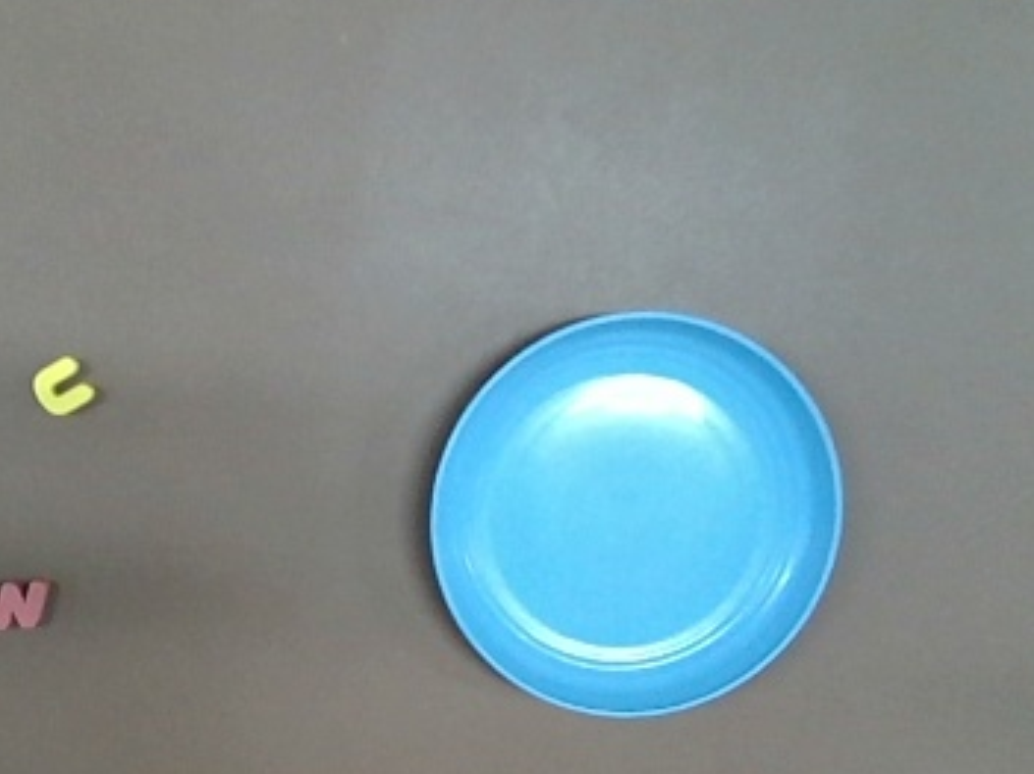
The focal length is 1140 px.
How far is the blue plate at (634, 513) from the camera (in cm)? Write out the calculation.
Physical span: about 19.8 cm
Opposite edges: (431, 515), (843, 515)
Apparent span = 843 - 431 = 412 px
Distance from the camera = focal length * physical span / apparent span = 1140 * 19.8 / 412 = 54.8 cm
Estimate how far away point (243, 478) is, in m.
0.557
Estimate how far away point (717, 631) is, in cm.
56.9
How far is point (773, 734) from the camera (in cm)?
59.0
